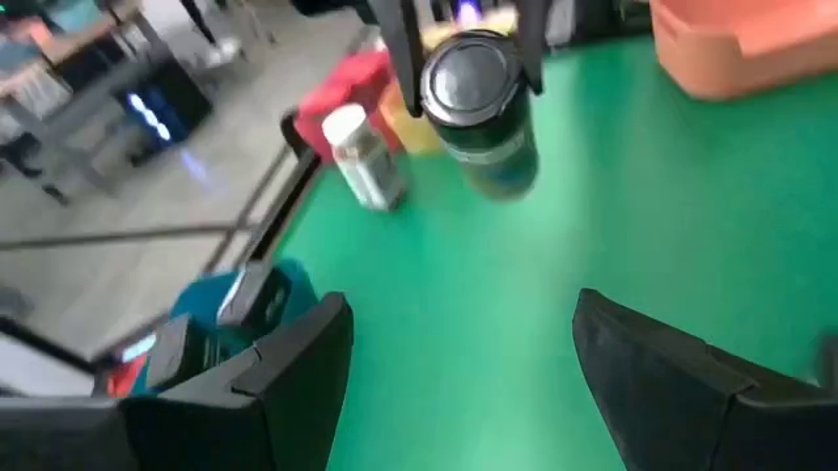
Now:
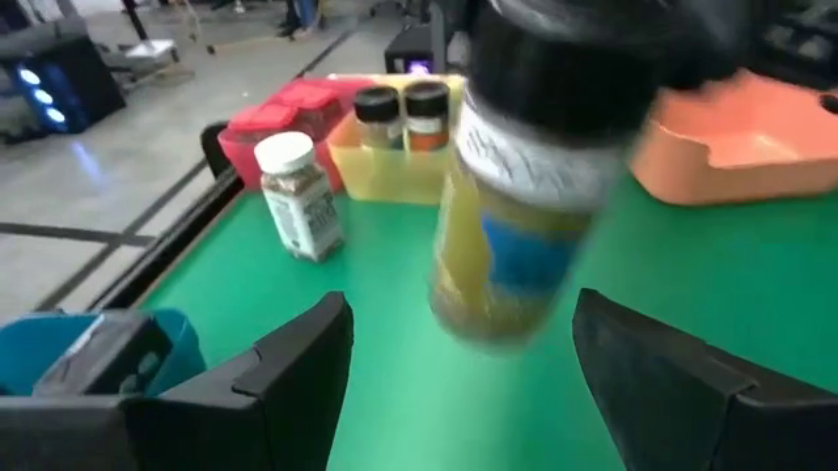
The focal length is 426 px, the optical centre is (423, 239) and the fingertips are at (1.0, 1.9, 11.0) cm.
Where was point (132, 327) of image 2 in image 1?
[263, 276]
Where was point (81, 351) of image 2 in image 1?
[238, 293]
